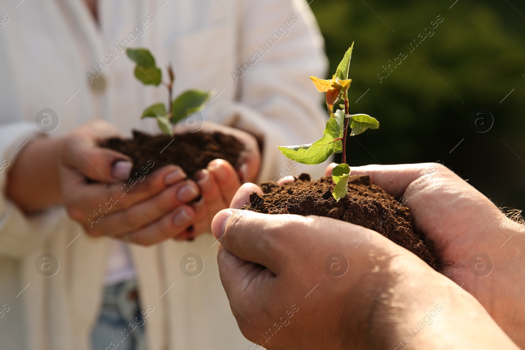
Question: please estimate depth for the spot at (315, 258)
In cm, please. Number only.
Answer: 25.7

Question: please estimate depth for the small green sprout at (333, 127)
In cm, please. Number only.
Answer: 28.8

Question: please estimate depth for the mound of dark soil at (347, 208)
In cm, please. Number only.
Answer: 29.2

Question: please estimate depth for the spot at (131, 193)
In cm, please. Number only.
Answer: 36.5

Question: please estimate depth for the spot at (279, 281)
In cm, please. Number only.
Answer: 25.7

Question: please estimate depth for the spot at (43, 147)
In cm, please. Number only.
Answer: 40.5

